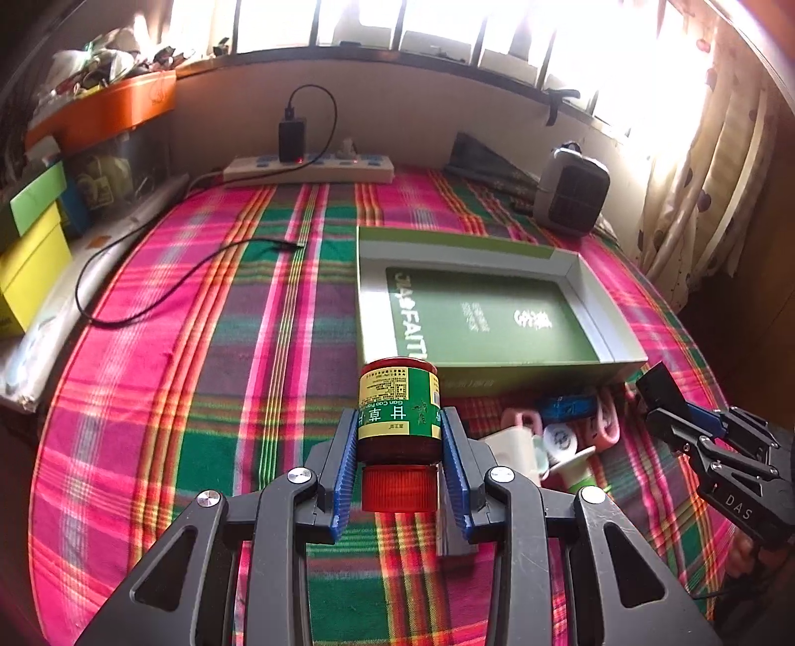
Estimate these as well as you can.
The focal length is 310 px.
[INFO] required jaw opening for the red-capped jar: 2.9 cm
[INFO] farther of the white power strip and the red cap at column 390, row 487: The white power strip
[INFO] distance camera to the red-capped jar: 9.6 cm
